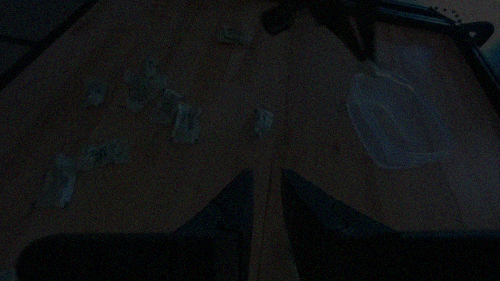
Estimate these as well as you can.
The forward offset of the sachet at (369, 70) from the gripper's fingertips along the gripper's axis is 192 mm.
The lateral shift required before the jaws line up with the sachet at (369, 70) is 123 mm right.
